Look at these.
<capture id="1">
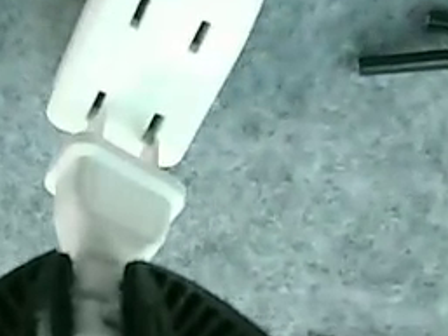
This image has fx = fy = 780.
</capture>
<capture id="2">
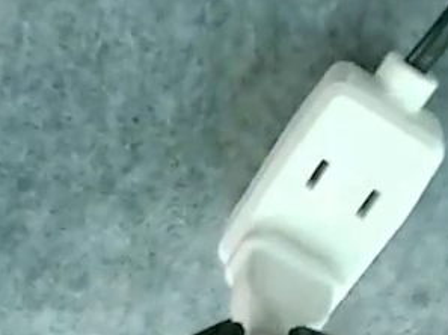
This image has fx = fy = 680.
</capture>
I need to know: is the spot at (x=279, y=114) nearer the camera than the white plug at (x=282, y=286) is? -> no
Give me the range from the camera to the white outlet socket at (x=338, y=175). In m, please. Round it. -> approximately 0.12 meters
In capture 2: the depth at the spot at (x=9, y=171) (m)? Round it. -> approximately 0.17 meters
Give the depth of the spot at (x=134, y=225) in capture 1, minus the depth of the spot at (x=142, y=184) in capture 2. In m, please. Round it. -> -0.03 meters
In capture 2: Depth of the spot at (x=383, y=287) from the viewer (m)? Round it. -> approximately 0.16 meters
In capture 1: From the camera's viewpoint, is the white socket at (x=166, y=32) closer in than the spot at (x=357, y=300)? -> yes
